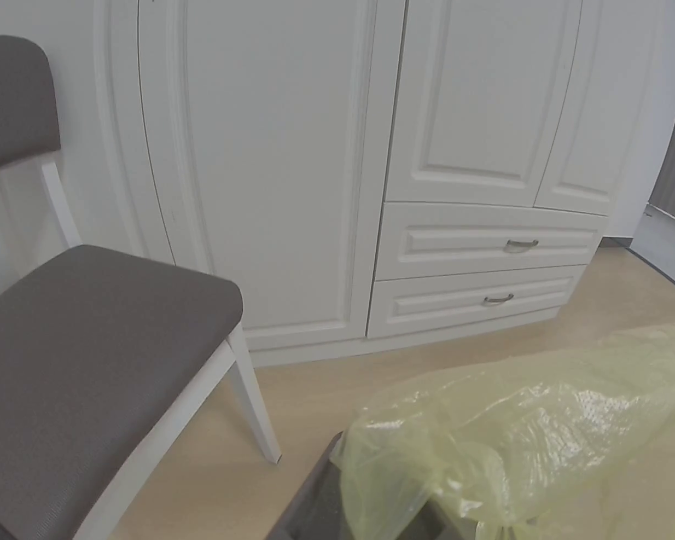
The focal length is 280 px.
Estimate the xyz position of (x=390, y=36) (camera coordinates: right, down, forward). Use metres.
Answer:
(0.074, -0.367, 0.367)

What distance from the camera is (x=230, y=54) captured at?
1.137ft

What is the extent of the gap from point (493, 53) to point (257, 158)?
458 millimetres

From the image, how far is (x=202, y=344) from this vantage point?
0.237 meters

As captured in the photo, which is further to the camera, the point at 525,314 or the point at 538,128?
the point at 525,314

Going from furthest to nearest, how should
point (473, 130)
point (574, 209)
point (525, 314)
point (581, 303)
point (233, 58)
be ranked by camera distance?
point (581, 303) > point (525, 314) > point (574, 209) > point (473, 130) > point (233, 58)

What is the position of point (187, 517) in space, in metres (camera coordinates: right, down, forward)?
(-0.302, 0.466, 0.395)

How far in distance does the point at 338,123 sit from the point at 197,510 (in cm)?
75.1

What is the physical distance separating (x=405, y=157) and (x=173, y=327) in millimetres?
443

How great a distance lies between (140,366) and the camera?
0.199m

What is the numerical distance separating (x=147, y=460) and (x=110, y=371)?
3.32 inches

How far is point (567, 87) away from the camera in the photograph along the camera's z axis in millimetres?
437

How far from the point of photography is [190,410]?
249 millimetres

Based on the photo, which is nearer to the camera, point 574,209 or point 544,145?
point 544,145

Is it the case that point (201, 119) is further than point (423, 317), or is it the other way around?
point (423, 317)

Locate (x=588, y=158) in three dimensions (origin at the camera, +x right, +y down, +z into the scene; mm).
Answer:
(636, -301, 542)

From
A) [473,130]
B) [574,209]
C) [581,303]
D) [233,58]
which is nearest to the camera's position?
[233,58]

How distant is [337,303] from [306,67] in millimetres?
463

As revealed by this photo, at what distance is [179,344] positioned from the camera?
22.4cm

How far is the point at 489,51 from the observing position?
0.391 m

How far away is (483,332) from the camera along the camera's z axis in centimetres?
83.9

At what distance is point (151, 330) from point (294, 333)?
44.4 centimetres

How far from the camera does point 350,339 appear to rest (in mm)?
722
